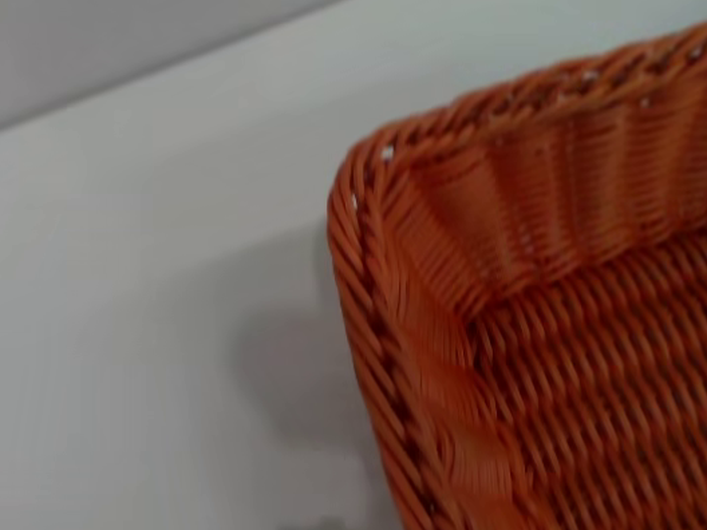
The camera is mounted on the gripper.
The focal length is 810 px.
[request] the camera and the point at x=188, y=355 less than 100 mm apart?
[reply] No.
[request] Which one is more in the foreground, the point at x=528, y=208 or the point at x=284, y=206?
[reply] point at x=528, y=208
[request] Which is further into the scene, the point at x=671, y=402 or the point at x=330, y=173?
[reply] point at x=330, y=173
